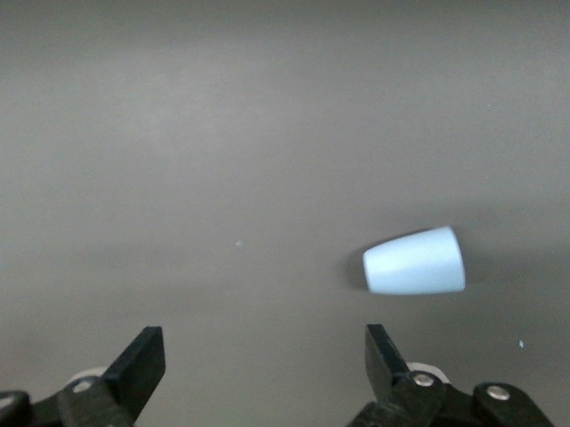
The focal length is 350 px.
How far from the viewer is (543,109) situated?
0.407 meters

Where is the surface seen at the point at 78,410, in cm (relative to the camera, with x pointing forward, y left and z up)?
(9.5, 5.8, -5.4)

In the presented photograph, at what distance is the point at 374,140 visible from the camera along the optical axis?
43.9 cm

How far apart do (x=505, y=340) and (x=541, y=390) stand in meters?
0.090

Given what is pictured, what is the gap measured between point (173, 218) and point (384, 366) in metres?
0.427

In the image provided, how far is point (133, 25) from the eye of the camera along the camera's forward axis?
44.8 centimetres

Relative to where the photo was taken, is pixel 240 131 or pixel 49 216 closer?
pixel 240 131

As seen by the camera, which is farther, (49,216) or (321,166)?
(49,216)

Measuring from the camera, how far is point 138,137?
18.78 inches

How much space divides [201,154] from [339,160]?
7.35 inches

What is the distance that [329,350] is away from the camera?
504 millimetres

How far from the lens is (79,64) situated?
0.467 m

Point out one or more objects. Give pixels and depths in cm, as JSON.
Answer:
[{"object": "cup", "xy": [415, 261], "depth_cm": 40.6}]

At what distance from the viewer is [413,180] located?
0.442m

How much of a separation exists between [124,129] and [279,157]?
221 mm

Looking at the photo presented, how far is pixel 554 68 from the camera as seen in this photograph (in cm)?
39.7

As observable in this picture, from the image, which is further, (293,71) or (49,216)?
(49,216)

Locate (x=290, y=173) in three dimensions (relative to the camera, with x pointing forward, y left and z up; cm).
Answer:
(46.0, -0.4, 5.9)
